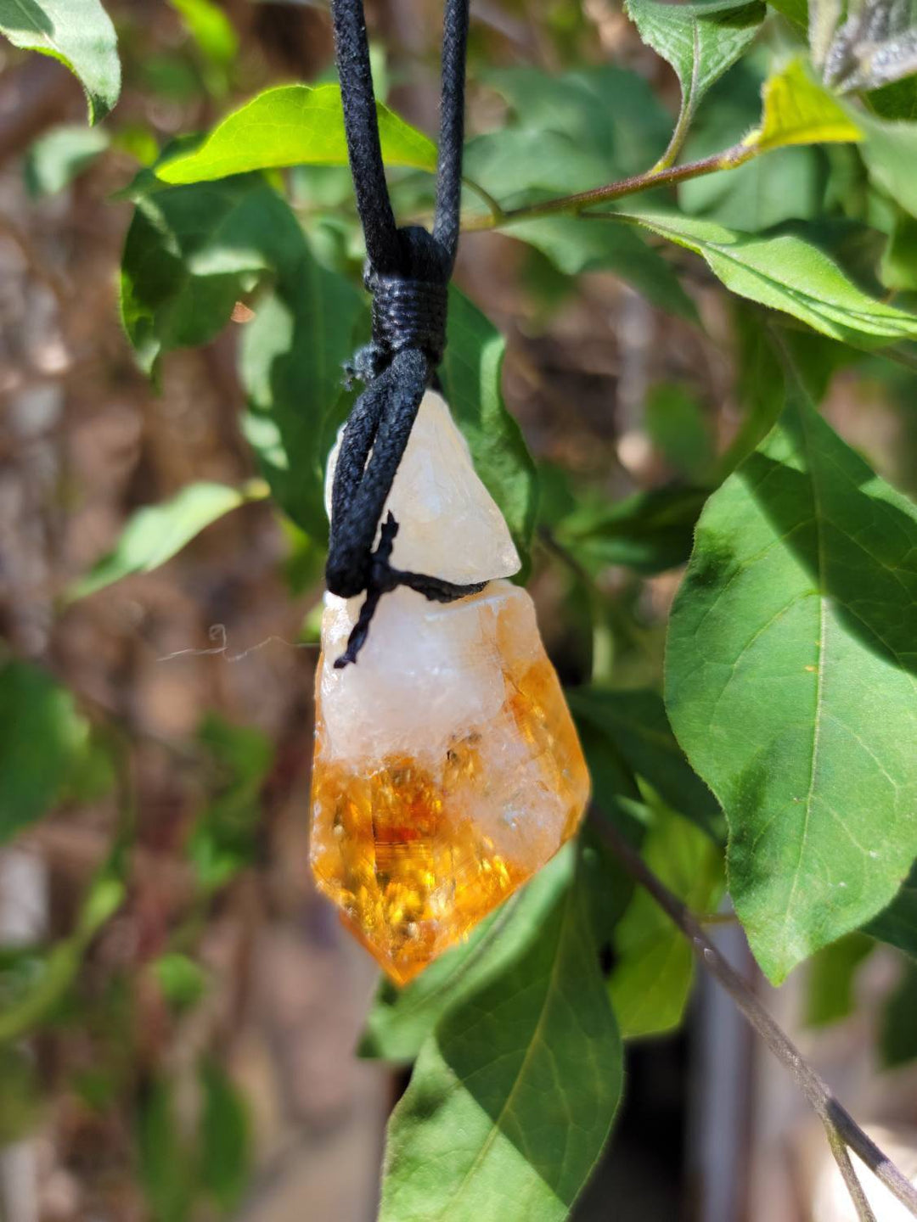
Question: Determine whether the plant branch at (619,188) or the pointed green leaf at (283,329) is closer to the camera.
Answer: plant branch

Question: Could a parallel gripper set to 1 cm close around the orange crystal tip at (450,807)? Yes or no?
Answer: no

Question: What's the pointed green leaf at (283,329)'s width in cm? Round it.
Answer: 2

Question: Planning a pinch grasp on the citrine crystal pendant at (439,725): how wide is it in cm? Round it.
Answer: 2

